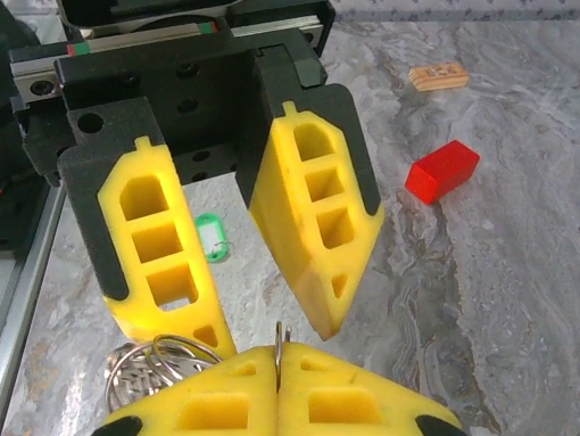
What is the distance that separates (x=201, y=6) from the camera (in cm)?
12.3

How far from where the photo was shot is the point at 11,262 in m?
0.34

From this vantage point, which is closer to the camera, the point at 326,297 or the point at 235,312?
the point at 326,297

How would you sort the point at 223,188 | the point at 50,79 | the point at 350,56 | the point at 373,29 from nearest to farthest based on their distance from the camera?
the point at 50,79 → the point at 223,188 → the point at 350,56 → the point at 373,29

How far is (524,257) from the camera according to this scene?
370mm

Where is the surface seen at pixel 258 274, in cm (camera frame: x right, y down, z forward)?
(-2.4, 4.3, 34.3)

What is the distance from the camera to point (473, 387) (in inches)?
11.83

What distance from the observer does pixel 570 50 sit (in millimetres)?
592

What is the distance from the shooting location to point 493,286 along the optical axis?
0.35 m

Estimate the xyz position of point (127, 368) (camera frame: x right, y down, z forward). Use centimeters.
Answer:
(-4.0, 3.6, 10.8)

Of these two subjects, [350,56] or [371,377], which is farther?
[350,56]

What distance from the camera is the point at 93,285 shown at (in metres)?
0.33

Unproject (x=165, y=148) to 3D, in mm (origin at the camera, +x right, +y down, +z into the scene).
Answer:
(-32, -18, 111)

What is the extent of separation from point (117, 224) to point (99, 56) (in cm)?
4.7

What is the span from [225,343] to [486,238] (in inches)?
12.81

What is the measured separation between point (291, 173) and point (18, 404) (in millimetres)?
259

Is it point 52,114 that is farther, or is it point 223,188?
point 223,188

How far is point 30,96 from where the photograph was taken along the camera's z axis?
0.12 metres

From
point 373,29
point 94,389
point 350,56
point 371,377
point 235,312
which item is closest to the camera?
point 371,377

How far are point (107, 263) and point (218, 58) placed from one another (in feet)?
0.21

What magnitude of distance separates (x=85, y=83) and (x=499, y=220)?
37.0cm

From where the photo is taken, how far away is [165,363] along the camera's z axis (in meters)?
0.10

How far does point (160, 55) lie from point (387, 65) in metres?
0.47
